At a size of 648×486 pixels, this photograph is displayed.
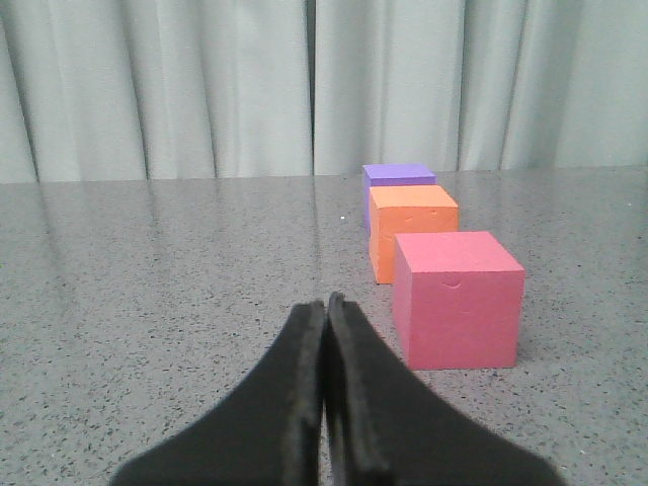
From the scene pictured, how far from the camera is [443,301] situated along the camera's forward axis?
0.263 metres

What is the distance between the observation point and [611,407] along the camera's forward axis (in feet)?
0.805

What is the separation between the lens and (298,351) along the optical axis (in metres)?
0.093

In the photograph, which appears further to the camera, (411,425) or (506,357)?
(506,357)

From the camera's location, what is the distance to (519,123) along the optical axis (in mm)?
708

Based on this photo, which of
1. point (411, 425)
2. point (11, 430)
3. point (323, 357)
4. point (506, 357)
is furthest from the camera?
point (506, 357)

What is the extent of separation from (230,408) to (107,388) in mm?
230

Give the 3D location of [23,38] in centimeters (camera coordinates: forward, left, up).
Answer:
(65.5, 39.4, 23.8)

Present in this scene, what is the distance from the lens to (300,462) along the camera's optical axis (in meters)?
0.063

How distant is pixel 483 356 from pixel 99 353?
0.224 m

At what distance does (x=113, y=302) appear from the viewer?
0.364 metres

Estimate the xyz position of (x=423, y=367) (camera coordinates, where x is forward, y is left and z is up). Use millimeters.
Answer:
(278, -55, -82)

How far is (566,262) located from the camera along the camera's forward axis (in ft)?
1.342

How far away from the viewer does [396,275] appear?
31.1 centimetres

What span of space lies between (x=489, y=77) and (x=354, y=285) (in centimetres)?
44.3

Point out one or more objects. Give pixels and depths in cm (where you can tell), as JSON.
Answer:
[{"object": "orange cube", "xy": [410, 226]}, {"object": "pink cube", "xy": [458, 298], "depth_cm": 26.3}, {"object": "purple cube", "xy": [395, 176], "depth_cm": 46.0}]

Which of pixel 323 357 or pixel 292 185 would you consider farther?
pixel 292 185

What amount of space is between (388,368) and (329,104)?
62.8 centimetres
